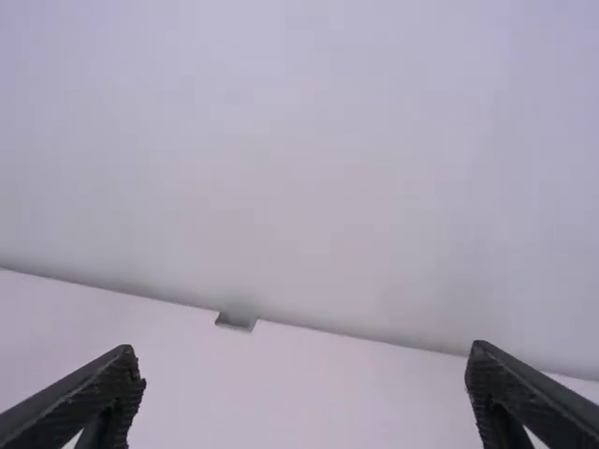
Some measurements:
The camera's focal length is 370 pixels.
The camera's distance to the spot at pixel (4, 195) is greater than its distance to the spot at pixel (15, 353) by 4.4 in.
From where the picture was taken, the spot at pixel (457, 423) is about 18.3 in away.
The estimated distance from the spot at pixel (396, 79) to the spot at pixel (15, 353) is 25.5 in.
